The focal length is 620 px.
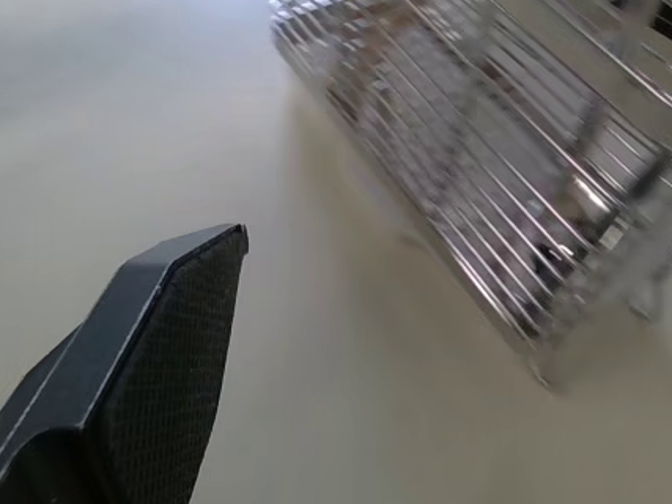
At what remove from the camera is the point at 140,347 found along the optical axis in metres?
0.066

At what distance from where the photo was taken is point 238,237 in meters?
0.101

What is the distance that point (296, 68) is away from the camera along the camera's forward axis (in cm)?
32.5

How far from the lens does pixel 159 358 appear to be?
0.229 feet

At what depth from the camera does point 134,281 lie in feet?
0.248

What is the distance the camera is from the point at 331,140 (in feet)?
0.992

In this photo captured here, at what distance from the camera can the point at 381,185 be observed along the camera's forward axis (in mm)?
286

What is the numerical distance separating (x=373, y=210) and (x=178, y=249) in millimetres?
198

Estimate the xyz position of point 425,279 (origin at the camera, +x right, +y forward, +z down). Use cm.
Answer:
(3.8, 26.0, 1.1)

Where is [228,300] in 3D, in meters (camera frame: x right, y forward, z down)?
(-0.016, 0.096, 0.007)

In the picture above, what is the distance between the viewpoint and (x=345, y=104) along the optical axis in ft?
0.962

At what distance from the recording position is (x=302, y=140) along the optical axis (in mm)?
302

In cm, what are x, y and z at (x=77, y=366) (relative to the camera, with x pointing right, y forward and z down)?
(-2.6, 6.4, 1.1)

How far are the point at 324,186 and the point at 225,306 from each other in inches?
7.69
